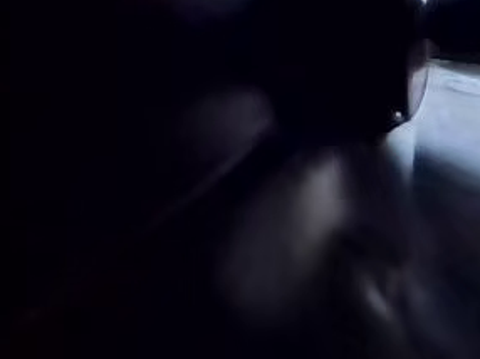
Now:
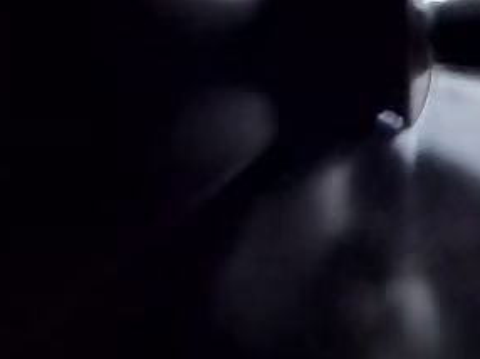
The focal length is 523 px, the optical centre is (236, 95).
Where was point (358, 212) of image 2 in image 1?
on the gripper
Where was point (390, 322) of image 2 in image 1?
on the gripper
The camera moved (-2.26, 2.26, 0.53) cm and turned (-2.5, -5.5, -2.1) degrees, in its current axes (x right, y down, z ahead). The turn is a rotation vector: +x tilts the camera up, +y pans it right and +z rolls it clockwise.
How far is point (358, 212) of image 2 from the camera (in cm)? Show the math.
Match in image 1: it moves with the camera, so can't triangulate
Depth by eye ≈ 8.2 cm
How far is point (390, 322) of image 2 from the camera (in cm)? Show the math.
Match in image 1: it moves with the camera, so can't triangulate
Depth by eye ≈ 6.9 cm
